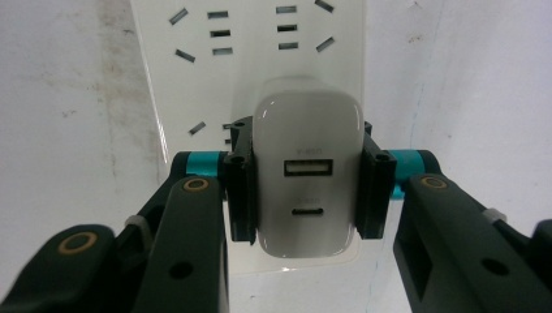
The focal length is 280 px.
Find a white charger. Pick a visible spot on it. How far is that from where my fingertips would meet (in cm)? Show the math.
Where the fingertips would meet: pixel (297, 172), depth ≈ 11.2 cm
White charger: pixel (307, 119), depth ≈ 8.1 cm
Ahead = object depth − fingertip depth = 8.1 − 11.2 = -3.1 cm
Right of the fingertips ≈ 0.0 cm
Down from the fingertips ≈ -1.7 cm
Straight-line distance = √(ahead² + right² + down²) = √((-3.1)² + 0.0² + (-1.7)²) = 3.5 cm
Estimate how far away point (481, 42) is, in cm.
14.2
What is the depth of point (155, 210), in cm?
7.3
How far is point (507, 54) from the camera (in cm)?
14.5
